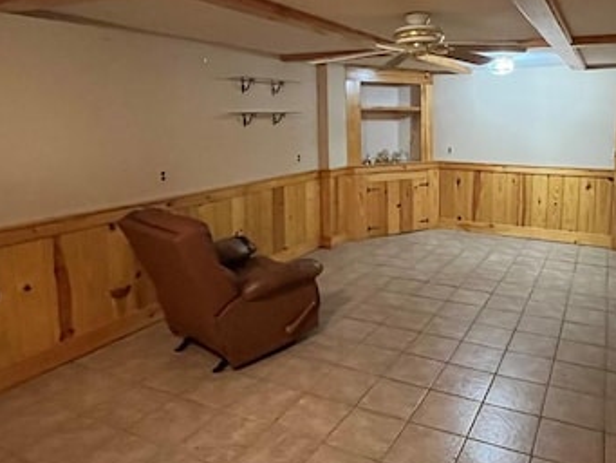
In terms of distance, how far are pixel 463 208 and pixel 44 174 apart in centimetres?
460

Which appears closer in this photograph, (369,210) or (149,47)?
(149,47)

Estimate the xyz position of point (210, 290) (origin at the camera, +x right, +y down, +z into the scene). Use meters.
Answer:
(-0.51, 0.31, 2.93)

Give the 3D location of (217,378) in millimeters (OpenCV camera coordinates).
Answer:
(-476, 839, 3105)

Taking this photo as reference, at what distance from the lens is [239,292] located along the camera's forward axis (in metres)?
3.01

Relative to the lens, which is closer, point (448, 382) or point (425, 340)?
point (448, 382)

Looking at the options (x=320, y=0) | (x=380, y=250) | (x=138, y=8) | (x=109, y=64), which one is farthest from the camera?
(x=380, y=250)

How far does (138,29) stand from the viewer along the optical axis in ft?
11.6

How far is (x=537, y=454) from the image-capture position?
2143 mm

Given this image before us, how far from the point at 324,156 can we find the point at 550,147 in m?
2.79

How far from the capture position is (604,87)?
473 cm

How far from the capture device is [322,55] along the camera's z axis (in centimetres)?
447

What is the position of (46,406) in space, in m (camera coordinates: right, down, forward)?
(-1.32, 0.89, 3.04)

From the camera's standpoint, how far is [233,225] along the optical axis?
4.62 metres

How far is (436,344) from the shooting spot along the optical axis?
3211 mm

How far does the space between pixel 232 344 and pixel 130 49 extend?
2197 mm

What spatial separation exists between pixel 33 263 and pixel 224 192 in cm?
156

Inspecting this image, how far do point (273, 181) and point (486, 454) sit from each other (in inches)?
134

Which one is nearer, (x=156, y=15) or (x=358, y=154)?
(x=156, y=15)

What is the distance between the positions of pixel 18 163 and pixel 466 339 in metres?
3.00

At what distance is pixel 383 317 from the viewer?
371 centimetres

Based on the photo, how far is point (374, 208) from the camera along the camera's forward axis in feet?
19.6

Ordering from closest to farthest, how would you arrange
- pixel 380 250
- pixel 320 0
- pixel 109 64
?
pixel 320 0 < pixel 109 64 < pixel 380 250
